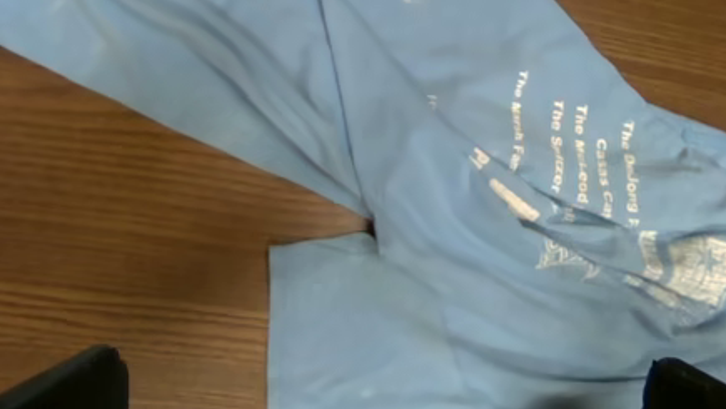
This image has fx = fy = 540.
left-right and up-down from the gripper's centerline to the T-shirt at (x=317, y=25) (metres; use signs: + is right and up): (-0.048, 0.009)
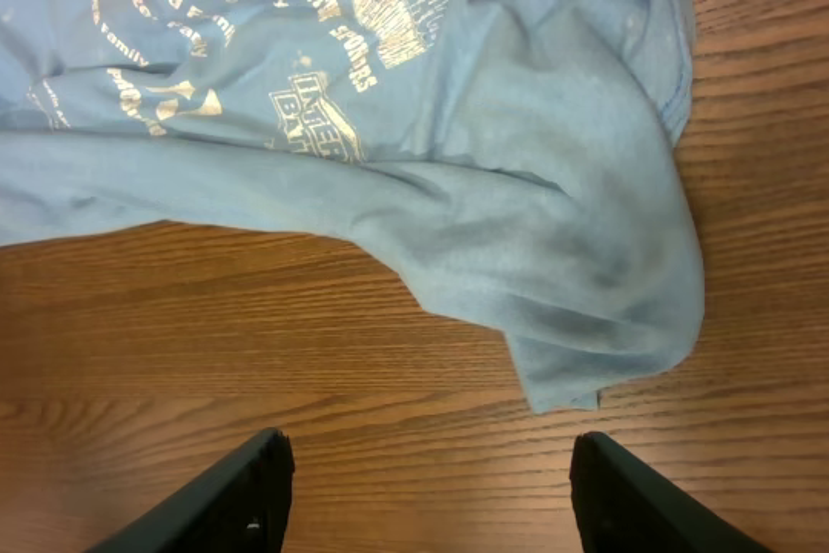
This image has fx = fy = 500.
left-right and up-down from the gripper's centerline to the T-shirt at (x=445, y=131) (metres; positive means right and up): (0.007, 0.031)
